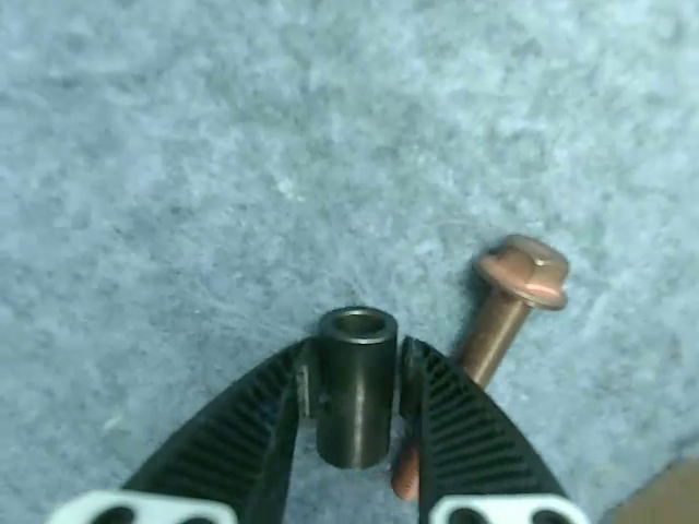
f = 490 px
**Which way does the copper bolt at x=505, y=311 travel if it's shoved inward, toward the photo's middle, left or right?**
Left.

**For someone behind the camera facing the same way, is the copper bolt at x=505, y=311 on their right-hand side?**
Yes.

